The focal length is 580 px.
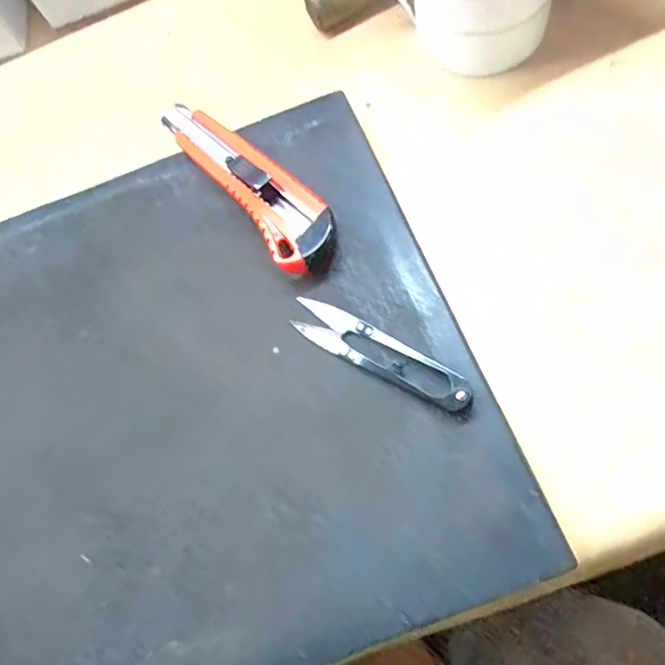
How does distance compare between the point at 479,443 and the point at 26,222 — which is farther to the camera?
the point at 26,222

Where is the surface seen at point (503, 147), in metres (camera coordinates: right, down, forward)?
(0.106, -0.114, 0.356)

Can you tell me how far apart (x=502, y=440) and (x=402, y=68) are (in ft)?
0.887

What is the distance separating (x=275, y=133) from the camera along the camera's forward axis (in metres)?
0.348

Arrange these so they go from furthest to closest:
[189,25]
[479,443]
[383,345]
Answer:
[189,25] → [383,345] → [479,443]

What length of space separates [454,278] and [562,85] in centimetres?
13.7

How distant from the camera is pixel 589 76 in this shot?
1.162 feet

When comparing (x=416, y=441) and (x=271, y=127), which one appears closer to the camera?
(x=416, y=441)

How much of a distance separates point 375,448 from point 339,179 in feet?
0.516

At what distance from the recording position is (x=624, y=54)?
0.349m

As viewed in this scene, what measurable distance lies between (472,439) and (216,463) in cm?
12.2

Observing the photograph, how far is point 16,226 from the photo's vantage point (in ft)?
1.155

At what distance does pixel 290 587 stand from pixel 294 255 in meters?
0.157

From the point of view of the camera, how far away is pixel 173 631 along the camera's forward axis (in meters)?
0.255

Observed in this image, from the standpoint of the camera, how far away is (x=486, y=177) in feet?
1.168

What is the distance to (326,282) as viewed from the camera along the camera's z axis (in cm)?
30.5

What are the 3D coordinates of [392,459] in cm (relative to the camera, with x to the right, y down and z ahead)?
(2.8, 5.8, 26.5)

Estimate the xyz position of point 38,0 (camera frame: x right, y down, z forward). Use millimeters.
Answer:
(-229, -258, 448)

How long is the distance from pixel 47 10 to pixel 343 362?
0.395 m

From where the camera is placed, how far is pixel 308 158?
1.119ft

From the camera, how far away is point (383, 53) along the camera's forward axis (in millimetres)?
401

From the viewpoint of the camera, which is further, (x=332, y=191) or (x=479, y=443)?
(x=332, y=191)

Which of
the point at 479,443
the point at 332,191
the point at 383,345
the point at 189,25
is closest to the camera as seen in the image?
the point at 479,443
